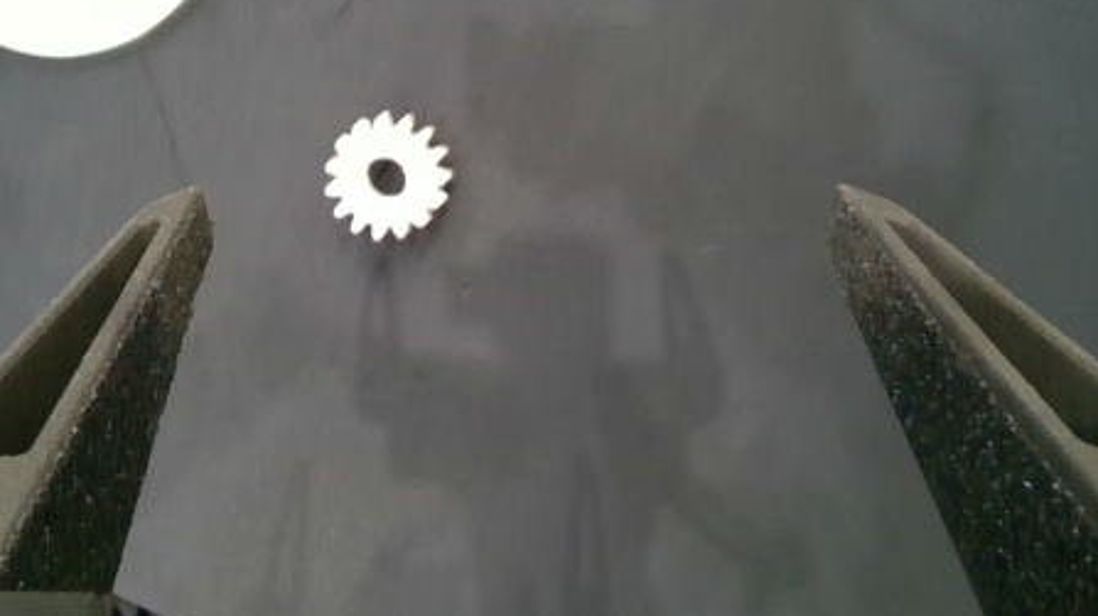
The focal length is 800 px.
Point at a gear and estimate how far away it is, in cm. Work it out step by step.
Location: (391, 175)
Opposite edges: (346, 135), (431, 220)
Size in the image = sqrt((431 - 346)^2 + (220 - 135)^2) = 120 px
Physical size: about 4.1 cm
Distance = focal length * physical size / size in the image = 800 * 4.1 / 120 = 27.3 cm
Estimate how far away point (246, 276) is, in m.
0.305
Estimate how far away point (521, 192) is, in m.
0.293
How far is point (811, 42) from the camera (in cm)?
28.1
